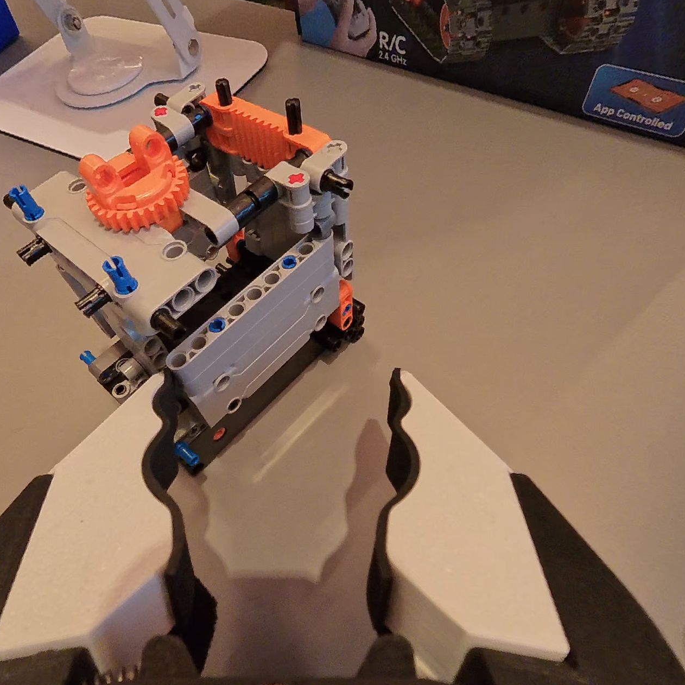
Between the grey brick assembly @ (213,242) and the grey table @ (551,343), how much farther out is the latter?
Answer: 8.5 centimetres
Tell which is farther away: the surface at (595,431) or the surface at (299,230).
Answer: the surface at (595,431)
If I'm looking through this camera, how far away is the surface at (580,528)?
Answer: 16.4 centimetres
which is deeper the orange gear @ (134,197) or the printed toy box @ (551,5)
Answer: the printed toy box
